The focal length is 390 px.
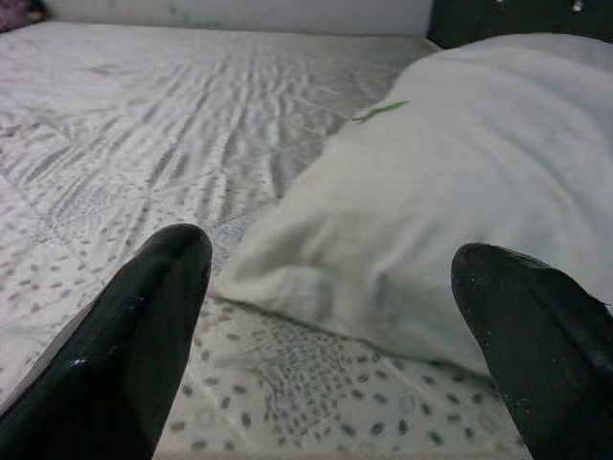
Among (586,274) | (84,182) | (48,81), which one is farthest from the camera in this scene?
(48,81)

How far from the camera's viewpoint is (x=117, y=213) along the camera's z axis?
40.0 cm

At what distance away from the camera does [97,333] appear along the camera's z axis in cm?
5.9

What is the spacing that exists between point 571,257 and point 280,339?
0.19 meters

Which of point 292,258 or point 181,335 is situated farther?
point 292,258

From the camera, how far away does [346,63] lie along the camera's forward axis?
3.207ft

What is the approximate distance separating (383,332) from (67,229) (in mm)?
310

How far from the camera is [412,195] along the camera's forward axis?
239 millimetres

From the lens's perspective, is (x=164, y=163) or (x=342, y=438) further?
(x=164, y=163)

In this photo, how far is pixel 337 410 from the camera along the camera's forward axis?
0.799ft

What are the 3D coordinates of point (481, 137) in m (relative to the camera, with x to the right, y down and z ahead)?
(0.111, -0.059, 0.249)

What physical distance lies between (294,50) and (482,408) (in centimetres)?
103.1

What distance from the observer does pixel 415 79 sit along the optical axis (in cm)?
37.9

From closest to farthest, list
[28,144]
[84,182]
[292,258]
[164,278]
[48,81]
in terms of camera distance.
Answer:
1. [164,278]
2. [292,258]
3. [84,182]
4. [28,144]
5. [48,81]

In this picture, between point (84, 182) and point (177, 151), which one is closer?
point (84, 182)

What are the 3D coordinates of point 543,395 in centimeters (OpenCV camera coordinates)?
(4.2, 2.9, 6.9)

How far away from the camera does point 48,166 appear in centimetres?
47.5

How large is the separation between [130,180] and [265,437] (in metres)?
0.34

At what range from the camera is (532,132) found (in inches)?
9.53

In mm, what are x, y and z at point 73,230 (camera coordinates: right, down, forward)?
(-225, 1, 373)

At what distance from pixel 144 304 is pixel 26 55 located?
1106 mm

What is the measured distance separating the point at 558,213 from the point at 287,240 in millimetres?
165

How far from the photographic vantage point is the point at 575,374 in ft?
0.20
